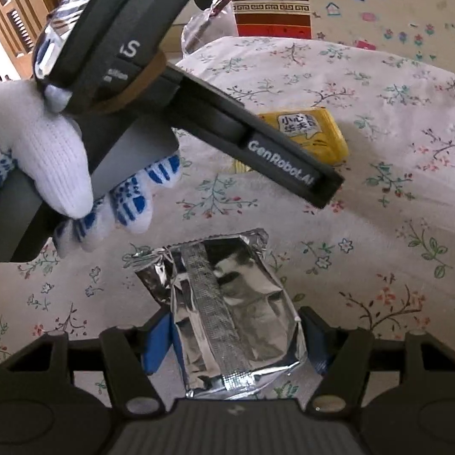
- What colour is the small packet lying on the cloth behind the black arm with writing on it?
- The small packet is yellow.
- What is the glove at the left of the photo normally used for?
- Protecting the hand and improving grip.
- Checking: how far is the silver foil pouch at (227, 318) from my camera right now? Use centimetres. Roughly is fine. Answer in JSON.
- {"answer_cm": 12}
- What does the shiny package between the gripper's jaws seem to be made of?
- It seems to be made of metallic foil or foil-coated plastic.
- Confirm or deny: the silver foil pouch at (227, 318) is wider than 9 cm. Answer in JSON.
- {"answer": false}
